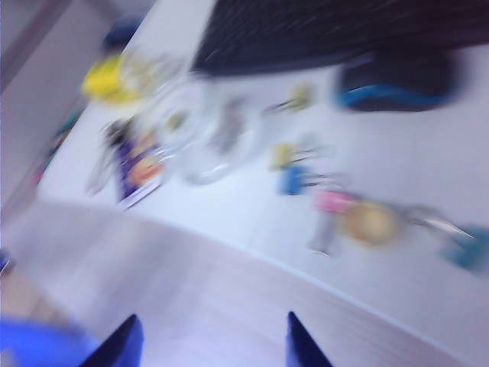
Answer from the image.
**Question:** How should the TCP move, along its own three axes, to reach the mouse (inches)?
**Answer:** right by 4.2, up by 0.4 and forward by 7.9

